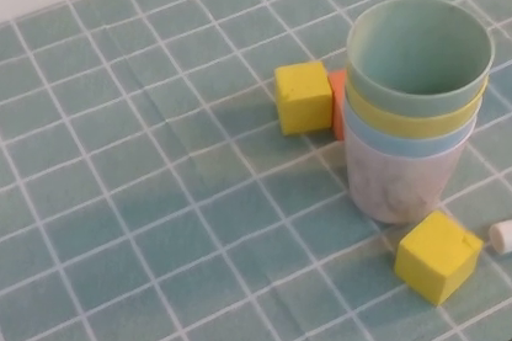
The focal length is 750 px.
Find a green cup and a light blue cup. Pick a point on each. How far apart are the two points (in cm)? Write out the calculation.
Green cup: at (420, 53), depth ≈ 42.3 cm
Light blue cup: at (384, 143), depth ≈ 40.4 cm
Gap in the image plane ≈ 5.7 cm
Depth gap = 42.3 - 40.4 = 1.9 cm
Straight-line distance = sqrt(gap in the image plane^2 + depth gap^2) = sqrt(5.7^2 + 1.9^2) = 6.0 cm
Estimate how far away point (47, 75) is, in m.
0.571
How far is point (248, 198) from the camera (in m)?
0.498
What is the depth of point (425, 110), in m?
0.373
